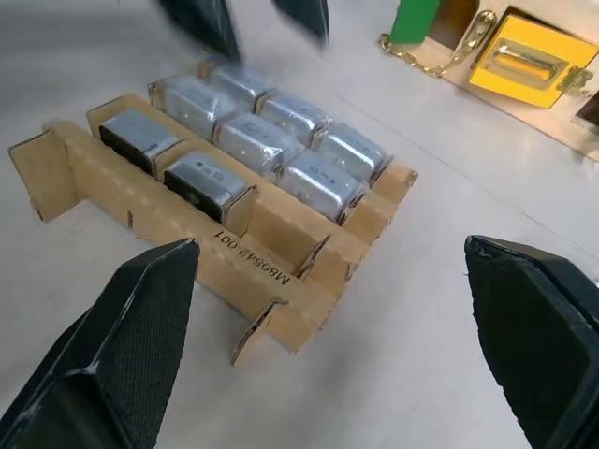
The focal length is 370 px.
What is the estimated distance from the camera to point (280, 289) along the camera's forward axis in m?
0.18

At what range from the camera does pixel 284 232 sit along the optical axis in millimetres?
216

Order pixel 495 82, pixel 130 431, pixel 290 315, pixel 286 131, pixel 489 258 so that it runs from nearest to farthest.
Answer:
pixel 130 431 → pixel 489 258 → pixel 290 315 → pixel 286 131 → pixel 495 82

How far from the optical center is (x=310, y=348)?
0.655ft

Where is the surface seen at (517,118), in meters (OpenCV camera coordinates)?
(0.269, -0.127, 0.445)

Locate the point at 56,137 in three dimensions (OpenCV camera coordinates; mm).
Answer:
(-122, -44, 189)

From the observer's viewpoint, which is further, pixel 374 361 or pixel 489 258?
pixel 374 361

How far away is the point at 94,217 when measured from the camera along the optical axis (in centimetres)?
22.0

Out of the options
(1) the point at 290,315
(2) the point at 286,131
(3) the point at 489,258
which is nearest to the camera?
(3) the point at 489,258

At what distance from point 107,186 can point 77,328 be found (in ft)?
0.52

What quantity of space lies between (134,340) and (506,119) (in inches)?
20.77

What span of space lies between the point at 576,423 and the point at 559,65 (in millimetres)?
442

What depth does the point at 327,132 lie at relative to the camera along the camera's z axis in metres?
0.25

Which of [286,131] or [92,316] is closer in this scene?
[92,316]

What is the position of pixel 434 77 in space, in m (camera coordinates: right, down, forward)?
(0.182, -0.190, 0.480)

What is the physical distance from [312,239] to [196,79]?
5.32 inches

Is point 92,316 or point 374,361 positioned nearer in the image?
point 92,316

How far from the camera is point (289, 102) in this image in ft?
0.86

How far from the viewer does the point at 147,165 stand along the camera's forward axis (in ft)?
0.66

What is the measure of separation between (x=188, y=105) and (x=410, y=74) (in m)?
0.35

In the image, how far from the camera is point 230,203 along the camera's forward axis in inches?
7.65

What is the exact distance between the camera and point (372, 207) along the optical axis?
0.23 meters

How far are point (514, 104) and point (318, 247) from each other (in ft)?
1.22
